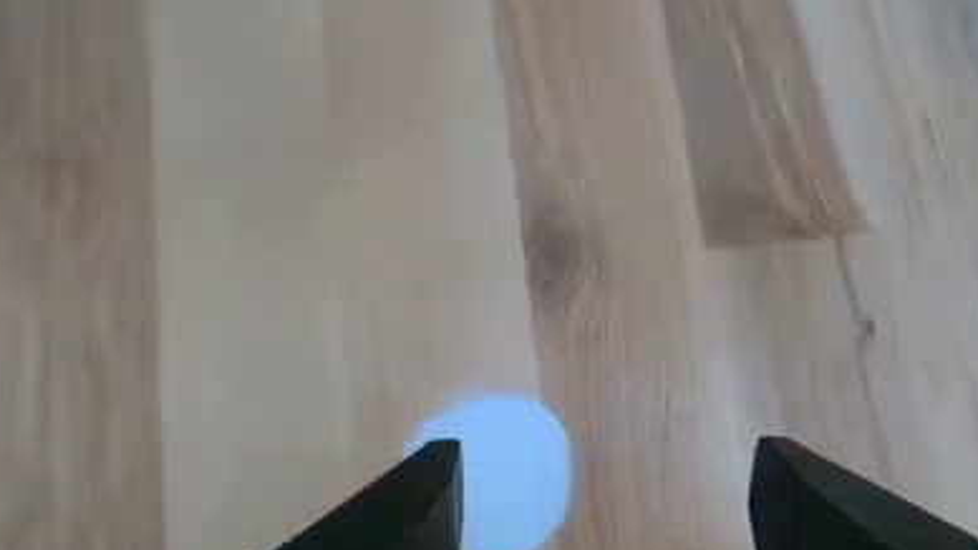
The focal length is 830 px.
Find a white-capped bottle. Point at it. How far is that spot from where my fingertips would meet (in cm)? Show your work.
Where the fingertips would meet: at (613, 477), depth ≈ 10.9 cm
White-capped bottle: at (485, 478), depth ≈ 12.6 cm
Ahead = object depth - fingertip depth = 12.6 - 10.9 = 1.7 cm
Right of the fingertips ≈ -1.8 cm
Down from the fingertips ≈ 0.3 cm
Distance = √(ahead² + right² + down²) = √(1.7² + (-1.8)² + 0.3²) = 2.5 cm
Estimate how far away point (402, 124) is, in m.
0.204
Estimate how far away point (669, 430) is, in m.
0.189
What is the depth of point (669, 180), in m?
0.202
